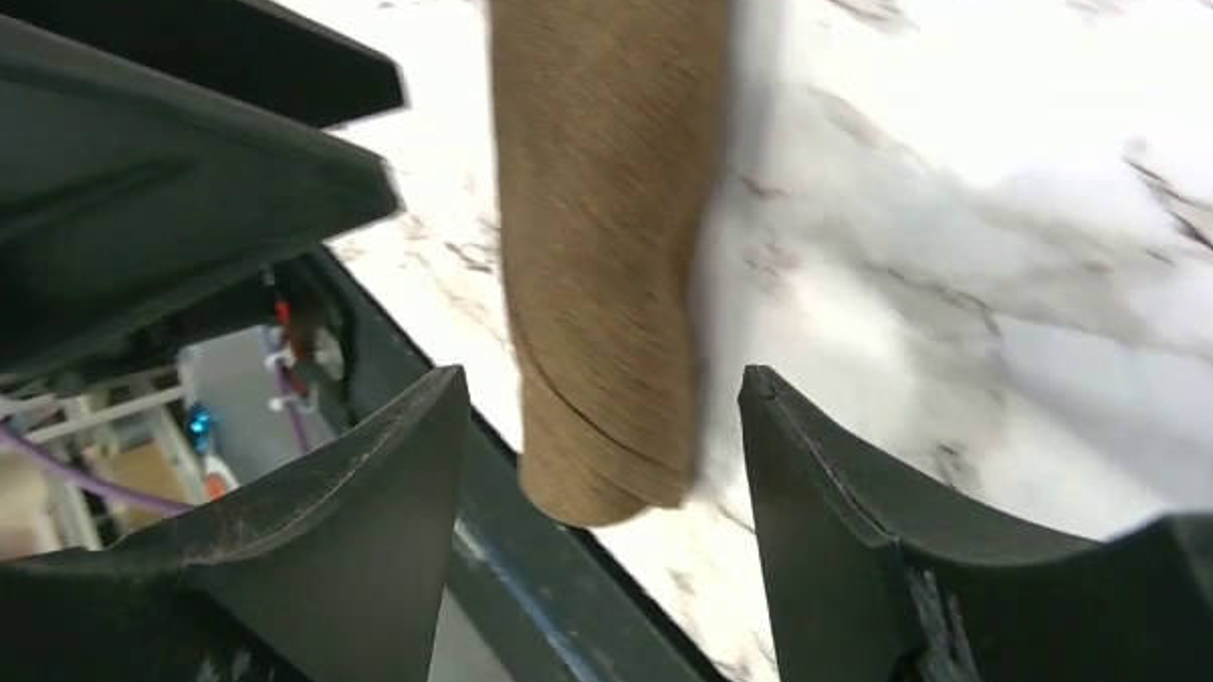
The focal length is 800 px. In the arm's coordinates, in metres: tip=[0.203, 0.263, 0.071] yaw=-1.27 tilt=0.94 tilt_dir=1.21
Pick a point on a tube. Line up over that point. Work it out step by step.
Tube: at (600, 156)
Where the gripper would land: (798, 301)
Error right in the picture ≈ -0.025 m
Error up in the picture ≈ 0.037 m
Picture right, in the arm's axes = (cos(yaw), sin(yaw)) = (cos(-1.27), sin(-1.27)) = (0.296, -0.955)
Picture up, in the arm's axes = (-sin(yaw), cos(yaw)) = (0.955, 0.296)
Move = error right × picture right + error up × picture up = -0.025 × (0.296, -0.955) + 0.037 × (0.955, 0.296) = (0.028, 0.035) m
Goal = tip + move = (0.203, 0.263) + (0.028, 0.035) = (0.231, 0.298) m
Distance to move = √(0.028² + 0.035²) = 0.045 m
Already lined up (within 0.02 m)? 0.045 ≥ 0.02, so no
